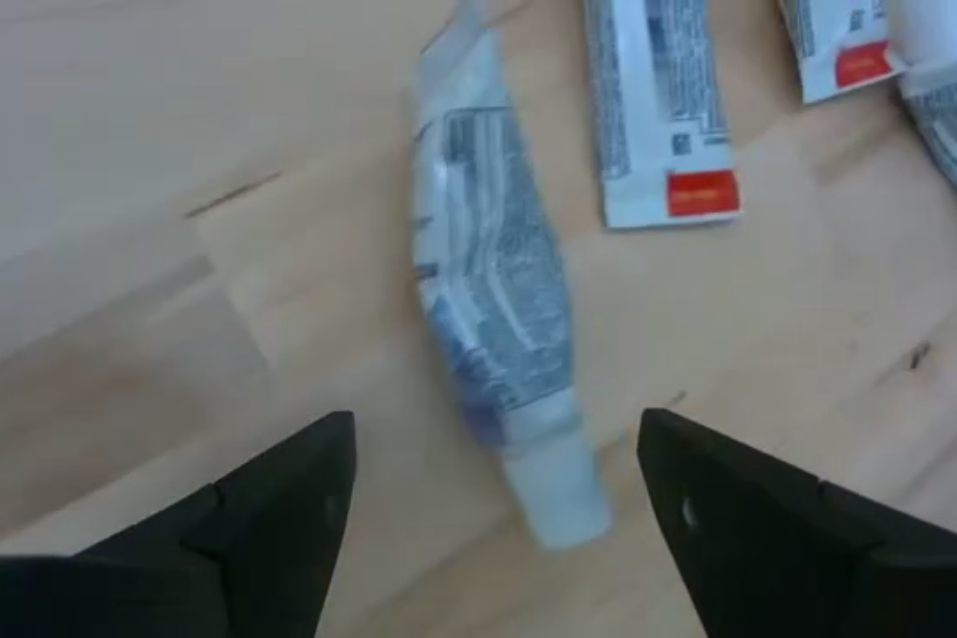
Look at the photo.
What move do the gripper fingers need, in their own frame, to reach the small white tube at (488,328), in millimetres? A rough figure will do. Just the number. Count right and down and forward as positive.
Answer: -4, -19, 0
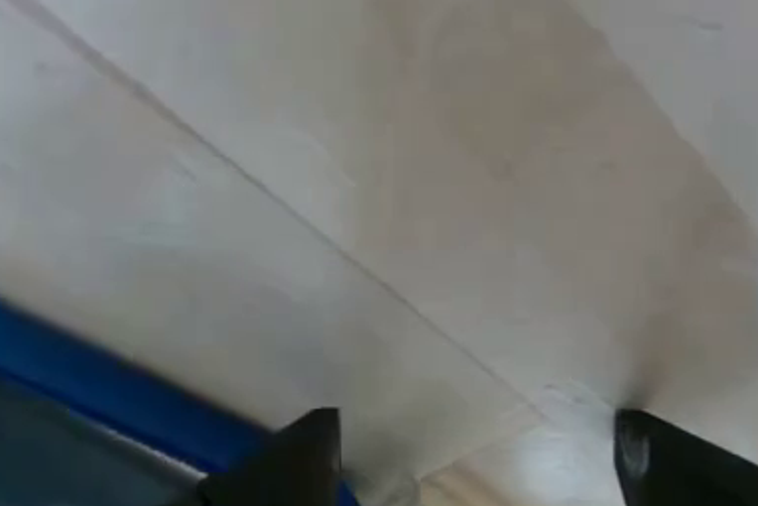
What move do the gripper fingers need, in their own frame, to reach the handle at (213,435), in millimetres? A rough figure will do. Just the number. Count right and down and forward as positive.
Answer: -49, 5, 8
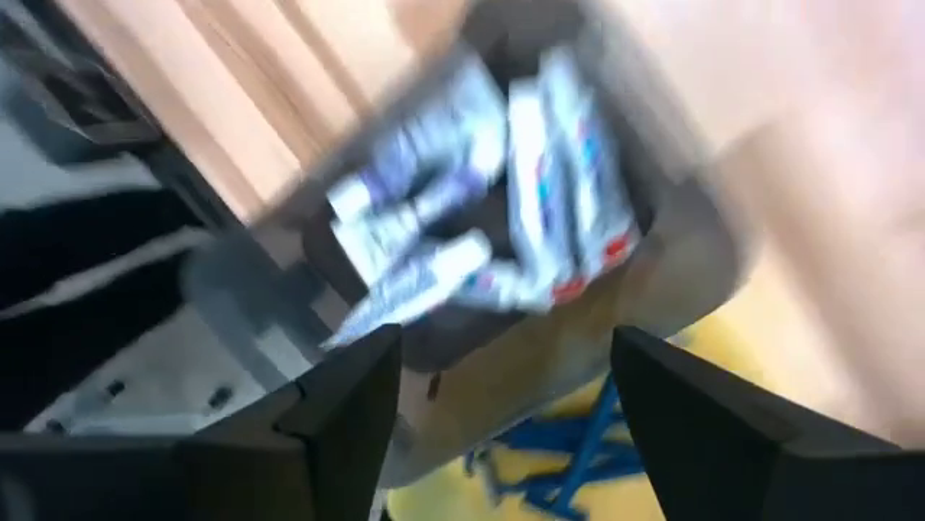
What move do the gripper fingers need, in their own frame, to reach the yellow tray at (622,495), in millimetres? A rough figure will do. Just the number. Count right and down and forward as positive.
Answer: 85, 175, 120
